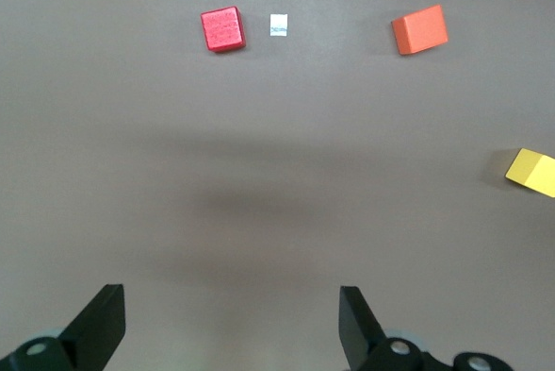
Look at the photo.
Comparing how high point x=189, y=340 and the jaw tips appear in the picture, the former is lower.
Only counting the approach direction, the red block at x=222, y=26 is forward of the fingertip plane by 34.3 cm.
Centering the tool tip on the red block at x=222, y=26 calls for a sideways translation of 3.5 cm to the left.
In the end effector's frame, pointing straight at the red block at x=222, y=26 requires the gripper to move up.
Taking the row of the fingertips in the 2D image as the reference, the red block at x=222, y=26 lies above it.
